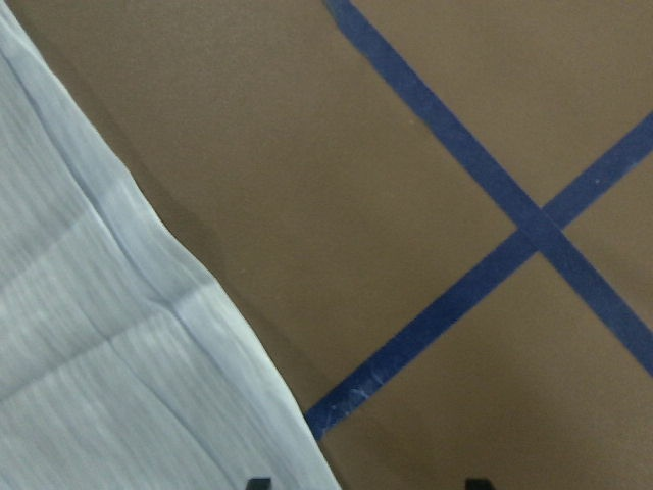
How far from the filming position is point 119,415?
6.41 inches

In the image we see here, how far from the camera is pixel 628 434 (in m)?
0.154

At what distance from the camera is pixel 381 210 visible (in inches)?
6.53

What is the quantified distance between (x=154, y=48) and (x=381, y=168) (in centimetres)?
9.6

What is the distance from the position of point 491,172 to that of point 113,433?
15.9cm

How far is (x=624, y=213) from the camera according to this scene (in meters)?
0.161

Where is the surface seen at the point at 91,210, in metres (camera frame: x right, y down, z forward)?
(-0.085, -0.012, 0.169)

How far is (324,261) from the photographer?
0.166m

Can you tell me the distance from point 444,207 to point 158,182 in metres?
0.103

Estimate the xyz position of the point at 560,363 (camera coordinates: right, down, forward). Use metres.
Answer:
(0.078, 0.040, 0.158)

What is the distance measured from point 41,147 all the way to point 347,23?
4.76 inches

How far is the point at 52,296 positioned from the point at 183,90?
8.8cm

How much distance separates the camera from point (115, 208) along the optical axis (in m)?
0.168

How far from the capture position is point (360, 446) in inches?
6.28

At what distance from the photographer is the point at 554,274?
0.526ft

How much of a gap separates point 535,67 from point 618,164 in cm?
4.4

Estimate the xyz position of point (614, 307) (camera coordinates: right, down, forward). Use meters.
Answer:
(0.096, 0.022, 0.158)

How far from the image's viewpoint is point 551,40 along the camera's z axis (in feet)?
0.550
